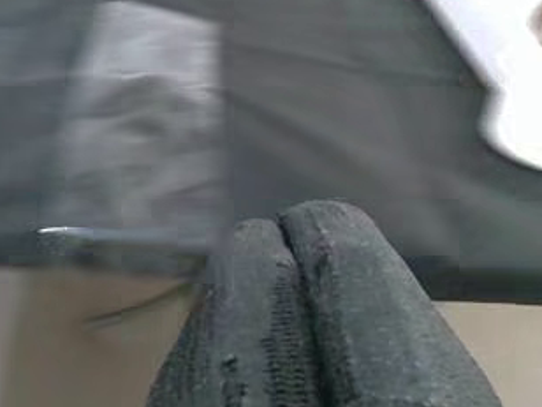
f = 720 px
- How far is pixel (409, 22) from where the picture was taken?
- Approximately 49.4 centimetres.
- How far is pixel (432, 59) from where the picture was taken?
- Approximately 44.7 centimetres.
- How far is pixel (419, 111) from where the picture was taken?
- Approximately 39.4 centimetres.
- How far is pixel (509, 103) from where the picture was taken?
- Approximately 37.4 centimetres.
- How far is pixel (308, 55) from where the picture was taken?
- Approximately 43.5 centimetres.
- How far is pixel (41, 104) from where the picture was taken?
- Approximately 34.5 centimetres.
